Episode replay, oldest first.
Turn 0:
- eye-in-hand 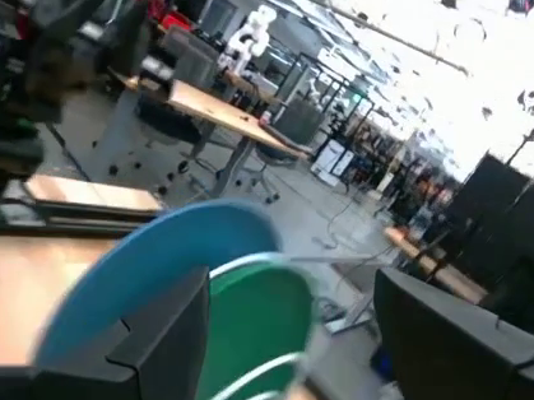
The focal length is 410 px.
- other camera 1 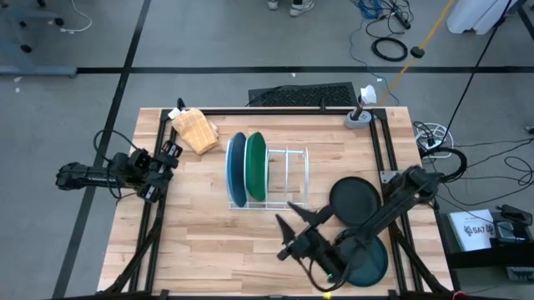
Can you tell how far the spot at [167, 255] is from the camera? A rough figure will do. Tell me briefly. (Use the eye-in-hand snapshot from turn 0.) Somewhere near 0.3 meters.
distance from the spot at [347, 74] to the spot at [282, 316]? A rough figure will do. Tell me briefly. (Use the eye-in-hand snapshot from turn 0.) Close to 5.3 meters.
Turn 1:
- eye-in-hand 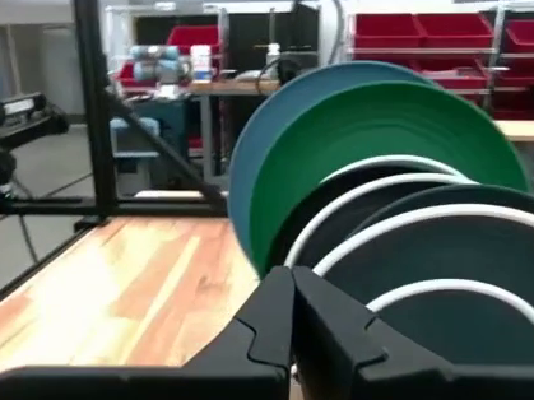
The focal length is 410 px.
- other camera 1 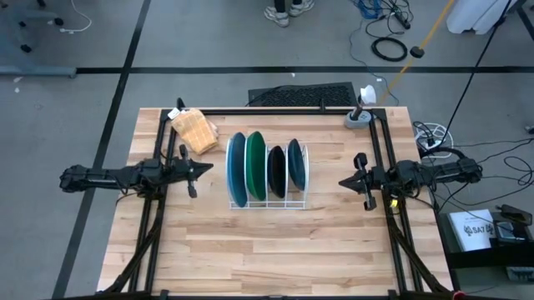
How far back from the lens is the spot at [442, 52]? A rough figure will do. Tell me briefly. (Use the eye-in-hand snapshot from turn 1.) 3.4 meters.
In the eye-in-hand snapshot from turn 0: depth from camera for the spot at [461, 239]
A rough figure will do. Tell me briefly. Close to 2.6 meters.
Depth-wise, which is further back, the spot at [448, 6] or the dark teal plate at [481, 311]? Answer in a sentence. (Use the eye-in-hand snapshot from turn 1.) The spot at [448, 6] lies farther out.
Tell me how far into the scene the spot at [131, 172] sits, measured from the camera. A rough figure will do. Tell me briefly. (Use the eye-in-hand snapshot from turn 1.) Depth: 2.7 meters.
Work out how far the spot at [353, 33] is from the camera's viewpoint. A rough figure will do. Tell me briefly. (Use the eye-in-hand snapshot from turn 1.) Roughly 3.4 meters.
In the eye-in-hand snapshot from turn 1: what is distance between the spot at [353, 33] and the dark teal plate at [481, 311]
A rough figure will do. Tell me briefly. Looks like 3.5 meters.
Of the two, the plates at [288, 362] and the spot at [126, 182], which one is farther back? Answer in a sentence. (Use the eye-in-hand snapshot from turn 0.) I'd go with the spot at [126, 182].
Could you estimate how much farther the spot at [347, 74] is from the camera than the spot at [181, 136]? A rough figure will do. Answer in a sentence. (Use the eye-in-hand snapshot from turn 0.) The gap is 2.4 meters.
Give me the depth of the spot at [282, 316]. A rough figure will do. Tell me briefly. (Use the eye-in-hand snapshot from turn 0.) Close to 0.4 meters.
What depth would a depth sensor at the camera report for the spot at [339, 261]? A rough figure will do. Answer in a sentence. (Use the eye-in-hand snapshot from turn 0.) Its depth is about 4.1 meters.
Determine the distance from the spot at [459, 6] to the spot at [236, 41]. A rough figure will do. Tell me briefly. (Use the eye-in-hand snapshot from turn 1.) Around 1.9 meters.
